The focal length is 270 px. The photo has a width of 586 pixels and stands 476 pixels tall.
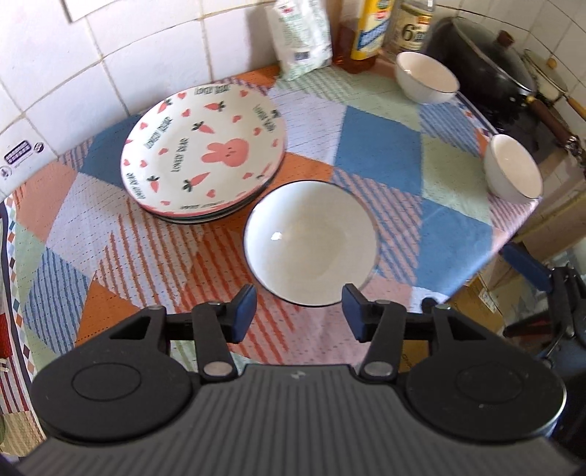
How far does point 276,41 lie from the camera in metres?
0.352

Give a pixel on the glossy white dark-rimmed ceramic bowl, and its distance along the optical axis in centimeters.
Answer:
(310,241), 26.6 centimeters

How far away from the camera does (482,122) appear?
0.416 meters

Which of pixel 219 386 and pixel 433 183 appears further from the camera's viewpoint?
pixel 433 183

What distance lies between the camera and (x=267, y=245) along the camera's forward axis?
25.1 cm

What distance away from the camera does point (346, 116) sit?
37.9 centimetres

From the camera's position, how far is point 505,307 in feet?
3.422

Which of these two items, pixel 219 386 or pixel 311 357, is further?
pixel 311 357

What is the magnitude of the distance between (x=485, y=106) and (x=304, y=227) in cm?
52.9

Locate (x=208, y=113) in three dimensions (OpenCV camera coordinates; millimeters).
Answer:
(-117, -153, 334)

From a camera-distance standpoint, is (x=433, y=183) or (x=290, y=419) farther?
(x=433, y=183)

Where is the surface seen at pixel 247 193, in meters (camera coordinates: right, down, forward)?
(-0.046, -0.033, 0.262)

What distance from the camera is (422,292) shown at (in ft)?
0.930

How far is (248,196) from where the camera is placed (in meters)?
0.264

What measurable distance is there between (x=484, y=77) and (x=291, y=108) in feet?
1.351

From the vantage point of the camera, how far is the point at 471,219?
325 mm

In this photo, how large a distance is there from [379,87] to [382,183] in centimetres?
20.9

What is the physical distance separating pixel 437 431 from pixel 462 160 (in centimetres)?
43.1
